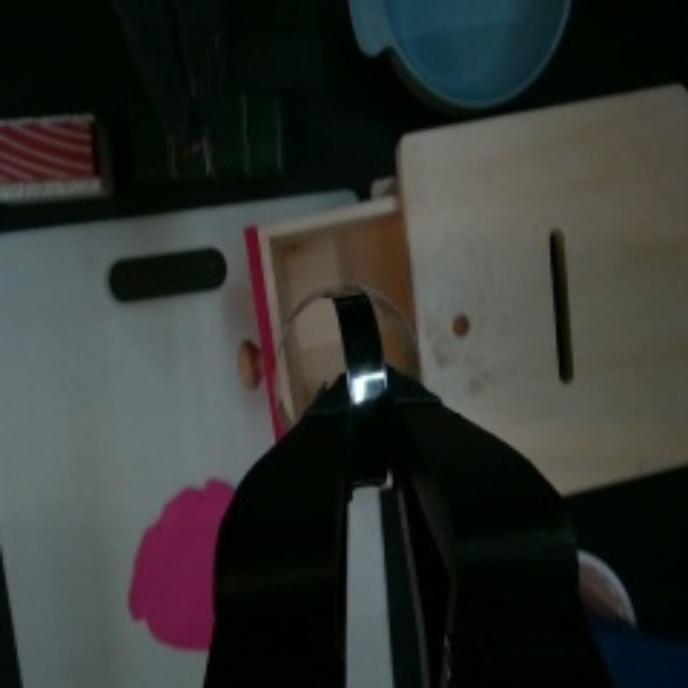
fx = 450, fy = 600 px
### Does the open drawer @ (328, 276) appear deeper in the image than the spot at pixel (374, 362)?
Yes

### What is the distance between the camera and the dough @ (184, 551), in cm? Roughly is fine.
33 cm

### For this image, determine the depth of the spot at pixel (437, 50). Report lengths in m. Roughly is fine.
0.31 m

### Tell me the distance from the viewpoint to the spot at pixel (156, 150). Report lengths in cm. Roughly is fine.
27 cm

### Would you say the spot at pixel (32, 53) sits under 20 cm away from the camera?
No

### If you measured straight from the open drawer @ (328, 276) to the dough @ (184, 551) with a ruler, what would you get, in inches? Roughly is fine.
7 in

